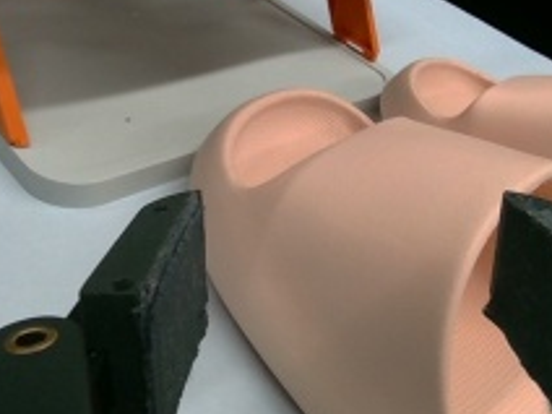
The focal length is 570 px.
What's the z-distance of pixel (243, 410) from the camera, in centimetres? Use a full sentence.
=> In camera coordinates, pixel (243, 410) has a depth of 17.3 cm.
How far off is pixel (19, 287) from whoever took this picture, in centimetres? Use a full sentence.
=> The distance between the lens and pixel (19, 287) is 18.8 cm.
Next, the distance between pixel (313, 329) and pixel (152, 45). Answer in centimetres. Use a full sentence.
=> A straight line from pixel (313, 329) to pixel (152, 45) would be 21.7 cm long.
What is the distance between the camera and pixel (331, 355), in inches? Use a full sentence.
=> Measured from the camera, pixel (331, 355) is 6.1 in away.
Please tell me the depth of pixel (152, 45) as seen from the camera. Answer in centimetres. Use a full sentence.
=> The z-distance from the camera to pixel (152, 45) is 31.8 cm.
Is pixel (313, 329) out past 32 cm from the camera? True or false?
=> False
